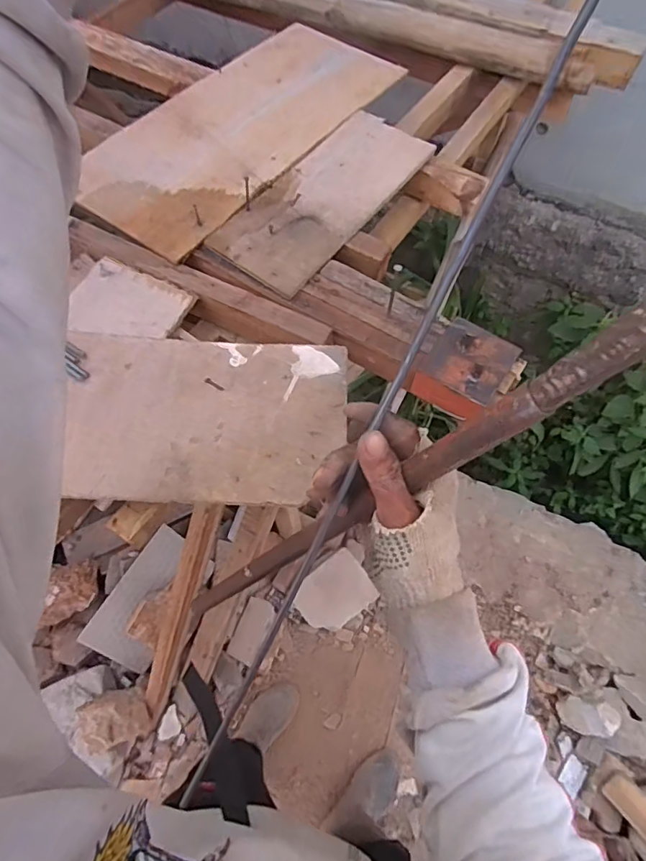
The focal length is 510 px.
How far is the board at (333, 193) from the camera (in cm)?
72.0
